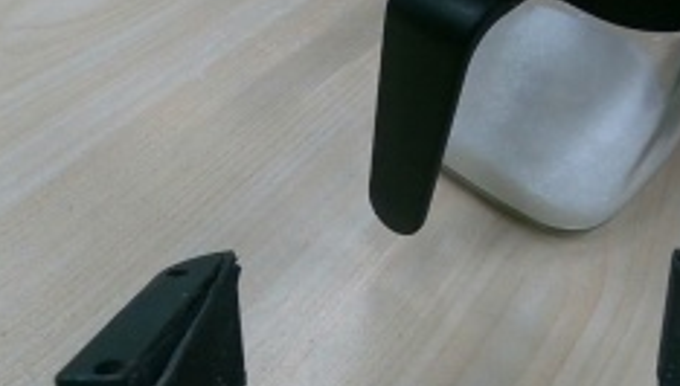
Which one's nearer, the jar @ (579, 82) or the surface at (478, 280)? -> Closer: the surface at (478, 280)
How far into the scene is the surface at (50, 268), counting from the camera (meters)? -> I'd say 0.165m.
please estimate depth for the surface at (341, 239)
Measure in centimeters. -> Estimated at 17.0cm.
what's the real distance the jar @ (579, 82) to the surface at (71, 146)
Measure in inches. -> approx 6.3in
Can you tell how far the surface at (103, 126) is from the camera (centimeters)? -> Approximately 19.8cm.
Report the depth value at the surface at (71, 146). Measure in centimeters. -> About 19.3cm from the camera.
